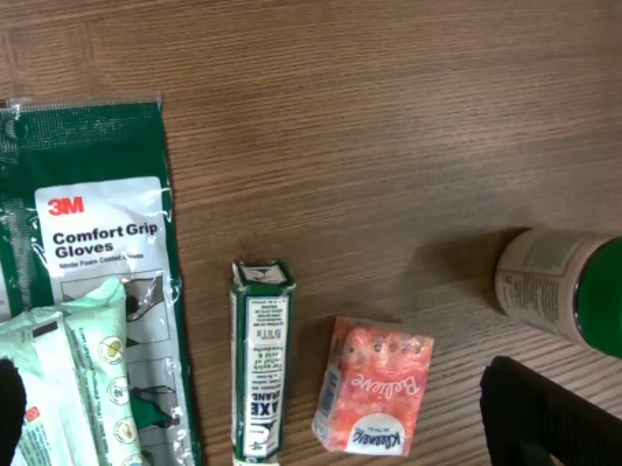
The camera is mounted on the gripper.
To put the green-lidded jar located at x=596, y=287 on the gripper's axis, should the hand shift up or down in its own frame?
It's down.

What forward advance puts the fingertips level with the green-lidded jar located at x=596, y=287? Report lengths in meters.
Still 0.118 m.

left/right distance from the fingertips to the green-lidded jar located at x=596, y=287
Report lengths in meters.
Close to 0.175 m right.

